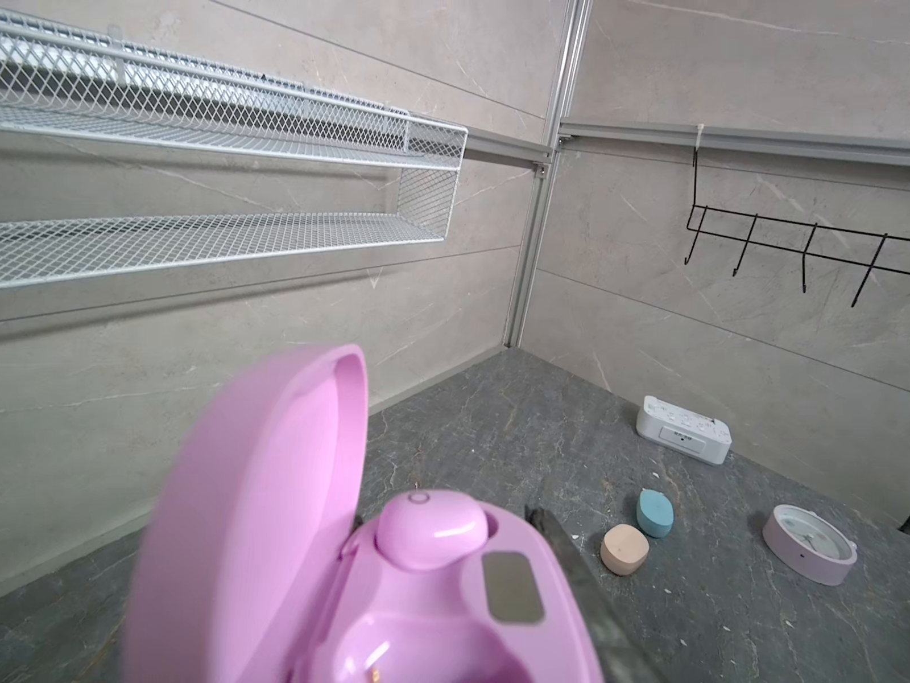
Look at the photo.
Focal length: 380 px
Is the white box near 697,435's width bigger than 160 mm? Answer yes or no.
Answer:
No.
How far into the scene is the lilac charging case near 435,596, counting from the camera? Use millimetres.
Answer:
Depth: 61 mm.
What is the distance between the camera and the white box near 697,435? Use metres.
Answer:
Close to 0.640 m.
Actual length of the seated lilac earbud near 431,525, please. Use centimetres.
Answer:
Roughly 2.1 cm at its longest.
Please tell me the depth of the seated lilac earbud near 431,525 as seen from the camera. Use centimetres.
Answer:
Close to 7.0 cm.
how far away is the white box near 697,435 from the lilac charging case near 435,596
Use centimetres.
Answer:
That's roughly 72.4 cm.
